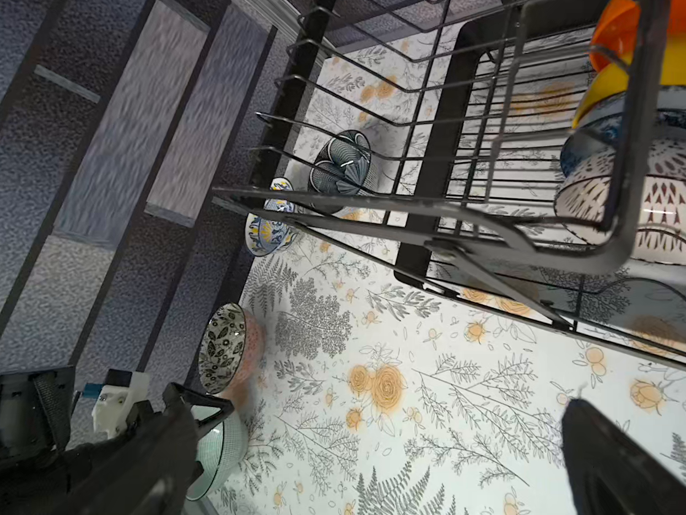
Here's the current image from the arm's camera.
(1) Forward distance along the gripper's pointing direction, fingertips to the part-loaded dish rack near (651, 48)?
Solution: About 49 millimeters.
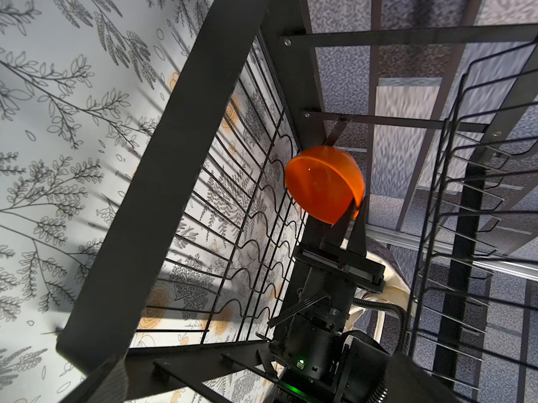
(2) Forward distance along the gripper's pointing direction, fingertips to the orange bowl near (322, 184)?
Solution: About 277 millimeters.
